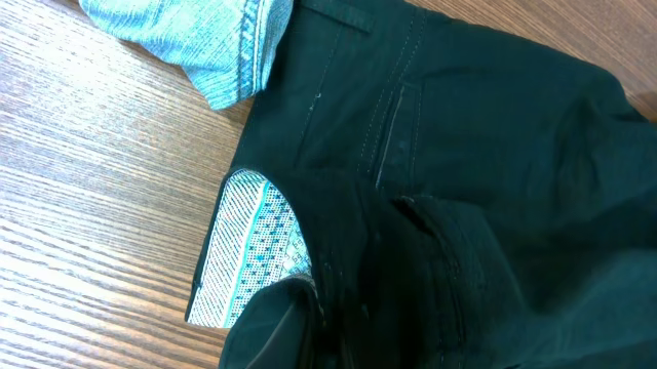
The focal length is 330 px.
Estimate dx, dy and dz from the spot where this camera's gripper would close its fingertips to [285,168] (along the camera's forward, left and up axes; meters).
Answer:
(0.102, 0.025, 0.044)

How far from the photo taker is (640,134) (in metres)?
0.258

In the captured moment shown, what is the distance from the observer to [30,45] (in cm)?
17.0

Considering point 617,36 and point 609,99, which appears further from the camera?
point 617,36

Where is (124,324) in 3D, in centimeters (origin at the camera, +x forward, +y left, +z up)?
(19.7, 12.2, -8.3)

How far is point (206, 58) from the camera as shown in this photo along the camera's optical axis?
0.503ft

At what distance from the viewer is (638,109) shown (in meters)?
0.291

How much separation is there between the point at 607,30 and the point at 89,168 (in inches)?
15.40

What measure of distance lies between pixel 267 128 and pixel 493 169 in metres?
0.162

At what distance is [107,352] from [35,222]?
0.085 metres

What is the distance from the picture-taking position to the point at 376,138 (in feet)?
0.707

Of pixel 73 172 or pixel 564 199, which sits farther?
pixel 564 199

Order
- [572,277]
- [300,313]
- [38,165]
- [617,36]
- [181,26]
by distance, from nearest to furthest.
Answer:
[300,313] → [181,26] → [38,165] → [572,277] → [617,36]

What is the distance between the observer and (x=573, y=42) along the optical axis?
0.867ft

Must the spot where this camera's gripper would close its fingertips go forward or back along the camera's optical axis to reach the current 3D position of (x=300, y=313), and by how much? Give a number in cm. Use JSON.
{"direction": "back", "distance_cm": 2.0}

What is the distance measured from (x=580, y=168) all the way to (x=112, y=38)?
327 mm

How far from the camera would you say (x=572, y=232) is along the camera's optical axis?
25.6 cm

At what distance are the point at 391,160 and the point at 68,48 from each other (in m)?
0.193

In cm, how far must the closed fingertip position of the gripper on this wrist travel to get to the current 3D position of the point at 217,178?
13.2

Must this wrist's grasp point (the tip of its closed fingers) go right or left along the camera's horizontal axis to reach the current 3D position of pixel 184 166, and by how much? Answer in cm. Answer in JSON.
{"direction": "left", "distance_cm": 8.5}

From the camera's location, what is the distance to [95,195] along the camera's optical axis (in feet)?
0.609

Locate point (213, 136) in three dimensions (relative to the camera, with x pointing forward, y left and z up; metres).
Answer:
(0.199, 0.070, 0.029)

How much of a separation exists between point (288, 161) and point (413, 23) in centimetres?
11.9

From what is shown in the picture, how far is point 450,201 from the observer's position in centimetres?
23.2

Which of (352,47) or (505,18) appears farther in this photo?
(505,18)

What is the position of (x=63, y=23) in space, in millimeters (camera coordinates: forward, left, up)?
(173, 139, 85)

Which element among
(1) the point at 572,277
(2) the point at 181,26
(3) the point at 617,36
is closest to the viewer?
(2) the point at 181,26
